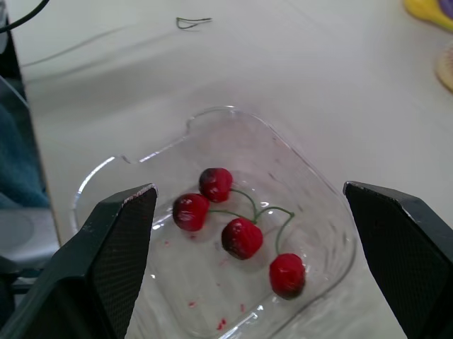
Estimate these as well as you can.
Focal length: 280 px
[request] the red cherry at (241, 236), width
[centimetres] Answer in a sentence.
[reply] The breadth of the red cherry at (241, 236) is about 2.9 centimetres.
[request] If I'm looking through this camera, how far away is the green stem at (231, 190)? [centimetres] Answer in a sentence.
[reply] Seen from the camera, the green stem at (231, 190) lies at a depth of 25.5 centimetres.
